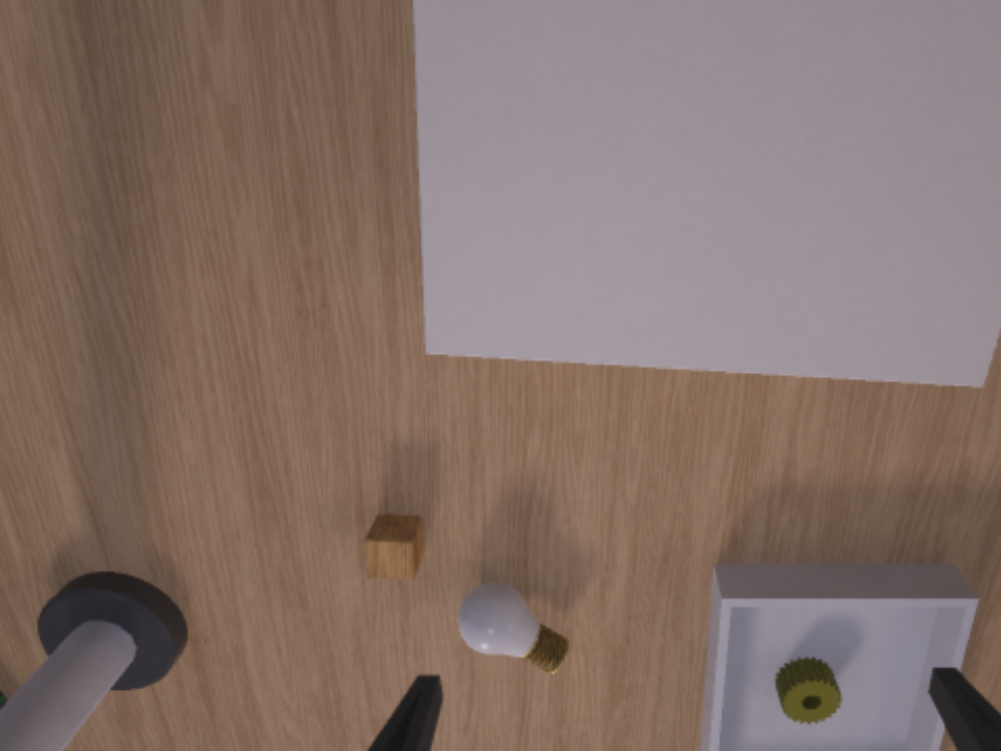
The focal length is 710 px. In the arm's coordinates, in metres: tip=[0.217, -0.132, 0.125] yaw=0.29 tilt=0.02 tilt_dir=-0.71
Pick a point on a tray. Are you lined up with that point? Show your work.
Tray: at (843, 639)
Going straight down, the gripper lands at: (633, 303)
Gap right in the picture ≈ 0.150 m
Gap up in the picture ≈ -0.282 m
Picture right, in the arm's axes = (cos(yaw), sin(yaw)) = (cos(0.29), sin(0.29)) = (0.958, 0.286)
Picture up, in the arm's axes = (-sin(yaw), cos(yaw)) = (-0.286, 0.958)
Move = gap right × picture right + gap up × picture up = 0.150 × (0.958, 0.286) + (-0.282) × (-0.286, 0.958) = (0.224, -0.227) m
Target = tip + move = (0.217, -0.132) + (0.224, -0.227) = (0.441, -0.359) m
Distance to move = √(0.224² + (-0.227)²) = 0.319 m
Lined up (within 0.02 m)? 0.319 ≥ 0.02, so no
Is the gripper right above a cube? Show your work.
Cube: at (395, 547)
Going straight down, the gripper lands at: (633, 303)
Gap right in the picture ≈ -0.147 m
Gap up in the picture ≈ -0.173 m
Picture right, in the arm's axes = (cos(yaw), sin(yaw)) = (cos(0.29), sin(0.29)) = (0.958, 0.286)
Picture up, in the arm's axes = (-sin(yaw), cos(yaw)) = (-0.286, 0.958)
Move = gap right × picture right + gap up × picture up = -0.147 × (0.958, 0.286) + (-0.173) × (-0.286, 0.958) = (-0.091, -0.208) m
Target = tip + move = (0.217, -0.132) + (-0.091, -0.208) = (0.126, -0.340) m
Distance to move = √((-0.091)² + (-0.208)²) = 0.227 m
Lined up (within 0.02 m)? 0.227 ≥ 0.02, so no
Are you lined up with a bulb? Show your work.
Bulb: at (509, 626)
Going straight down, the gripper lands at: (633, 303)
Gap right in the picture ≈ -0.079 m
Gap up in the picture ≈ -0.229 m
Picture right, in the arm's axes = (cos(yaw), sin(yaw)) = (cos(0.29), sin(0.29)) = (0.958, 0.286)
Picture up, in the arm's axes = (-sin(yaw), cos(yaw)) = (-0.286, 0.958)
Move = gap right × picture right + gap up × picture up = -0.079 × (0.958, 0.286) + (-0.229) × (-0.286, 0.958) = (-0.010, -0.242) m
Target = tip + move = (0.217, -0.132) + (-0.010, -0.242) = (0.207, -0.374) m
Distance to move = √((-0.010)² + (-0.242)²) = 0.242 m
Lined up (within 0.02 m)? 0.242 ≥ 0.02, so no
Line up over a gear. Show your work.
Gear: at (808, 691)
Going straight down, the gripper lands at: (633, 303)
Gap right in the picture ≈ 0.121 m
Gap up in the picture ≈ -0.308 m
Picture right, in the arm's axes = (cos(yaw), sin(yaw)) = (cos(0.29), sin(0.29)) = (0.958, 0.286)
Picture up, in the arm's axes = (-sin(yaw), cos(yaw)) = (-0.286, 0.958)
Move = gap right × picture right + gap up × picture up = 0.121 × (0.958, 0.286) + (-0.308) × (-0.286, 0.958) = (0.204, -0.260) m
Target = tip + move = (0.217, -0.132) + (0.204, -0.260) = (0.421, -0.392) m
Distance to move = √(0.204² + (-0.260)²) = 0.330 m
Lined up already (within 0.02 m)? 0.330 ≥ 0.02, so no
